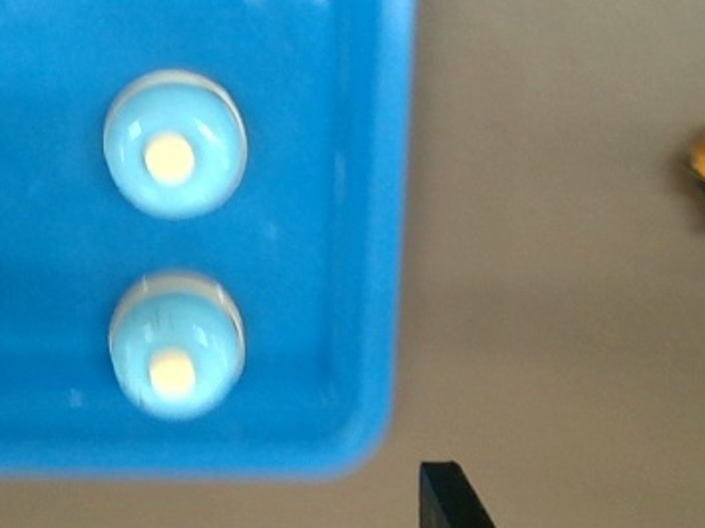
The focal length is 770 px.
Question: wrist view, how much up or down to line the jaws with the tray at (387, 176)? Measure in centimeters. Just the number. Use signs: + is down.
Answer: -4.9

Question: L/R offset to the tray from the tips? Measure in centimeters. Just the number. Count right as positive.
Answer: 7.5

Question: At what distance from the camera does the tray appear? Measure in centimeters. Just the number.
Answer: 33.7

